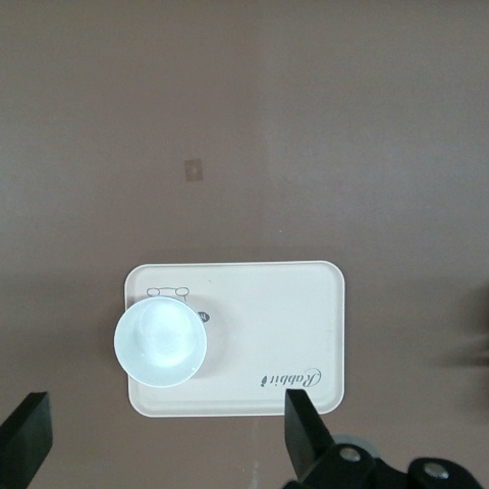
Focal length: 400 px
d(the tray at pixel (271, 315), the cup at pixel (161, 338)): 15.8 cm.
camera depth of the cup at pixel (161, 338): 54.9 cm.
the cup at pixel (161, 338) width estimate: 11.9 cm.
